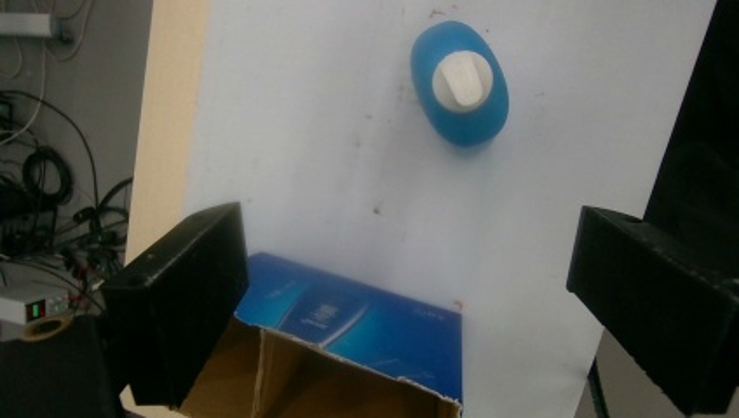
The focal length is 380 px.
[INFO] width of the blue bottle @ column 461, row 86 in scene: 4.9 centimeters.
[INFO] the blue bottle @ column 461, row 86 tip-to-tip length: 7.8 centimeters.
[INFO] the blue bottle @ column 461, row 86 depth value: 20.0 centimeters.
